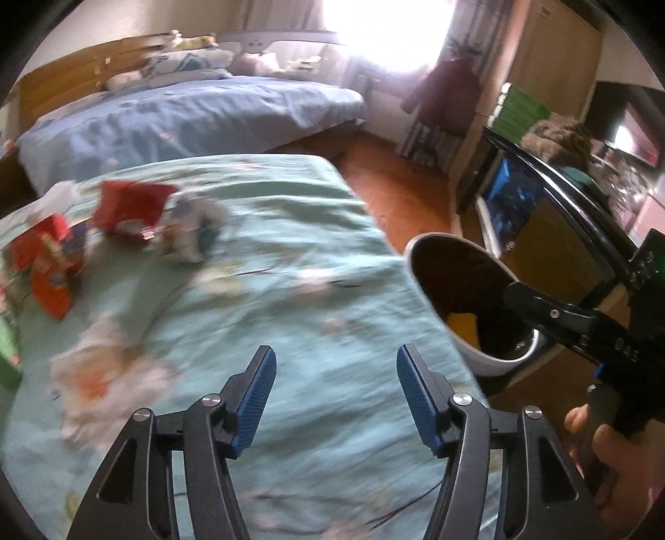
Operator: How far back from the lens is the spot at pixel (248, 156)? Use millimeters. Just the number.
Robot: 331
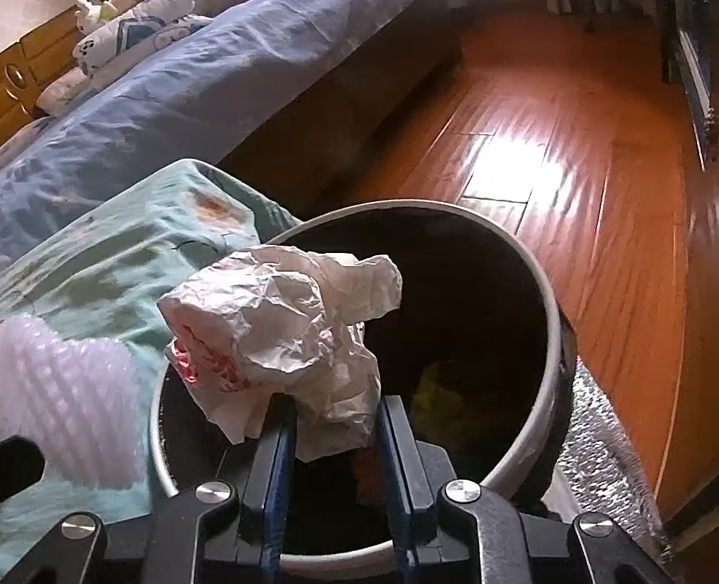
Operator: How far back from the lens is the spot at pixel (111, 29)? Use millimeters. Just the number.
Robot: 1385
